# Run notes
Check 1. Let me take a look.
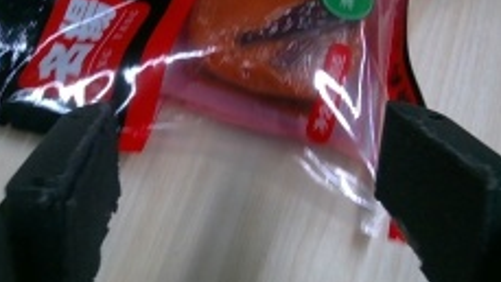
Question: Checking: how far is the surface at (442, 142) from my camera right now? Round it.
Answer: 3 in.

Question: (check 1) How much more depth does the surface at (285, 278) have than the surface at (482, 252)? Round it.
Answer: 3 in.

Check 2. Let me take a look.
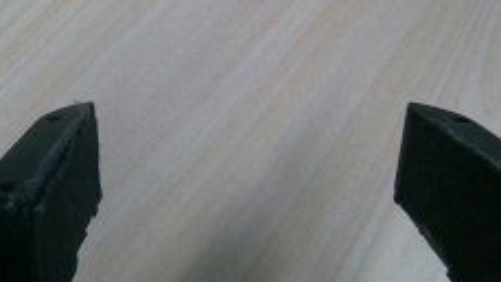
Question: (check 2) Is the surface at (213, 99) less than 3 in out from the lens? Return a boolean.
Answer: False

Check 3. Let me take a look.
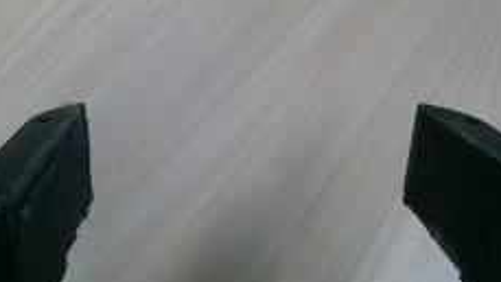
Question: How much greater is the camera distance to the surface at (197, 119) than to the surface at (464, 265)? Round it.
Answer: 3 in.

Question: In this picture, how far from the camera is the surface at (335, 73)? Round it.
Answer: 7 in.

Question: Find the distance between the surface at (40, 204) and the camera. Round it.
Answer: 3 in.

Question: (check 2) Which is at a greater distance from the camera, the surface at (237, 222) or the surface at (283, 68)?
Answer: The surface at (283, 68).

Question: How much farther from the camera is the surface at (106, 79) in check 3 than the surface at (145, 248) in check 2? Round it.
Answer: 1 in.

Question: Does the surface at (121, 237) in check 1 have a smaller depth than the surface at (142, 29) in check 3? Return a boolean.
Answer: True

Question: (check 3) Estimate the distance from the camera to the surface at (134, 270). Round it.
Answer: 6 in.

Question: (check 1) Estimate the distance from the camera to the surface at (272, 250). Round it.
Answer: 6 in.

